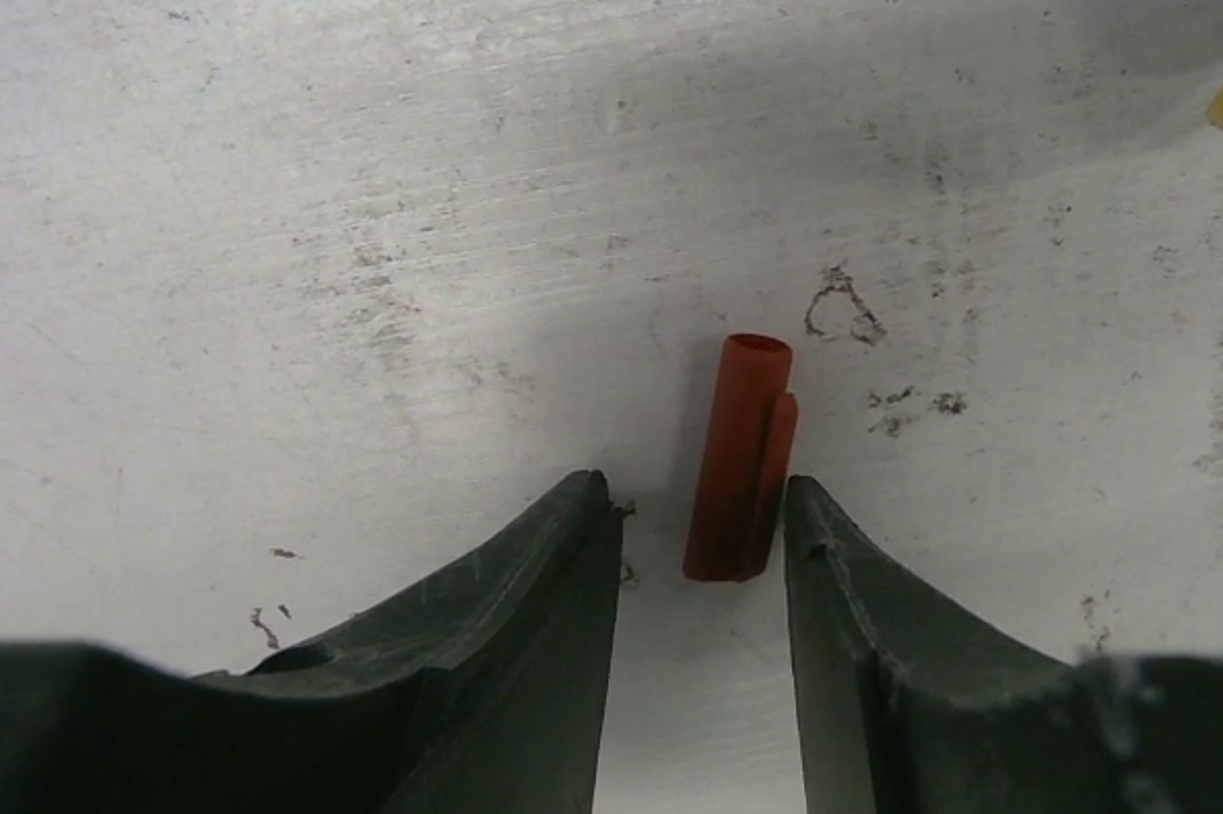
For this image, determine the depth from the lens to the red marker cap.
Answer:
5.6 inches
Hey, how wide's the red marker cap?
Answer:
0.5 inches
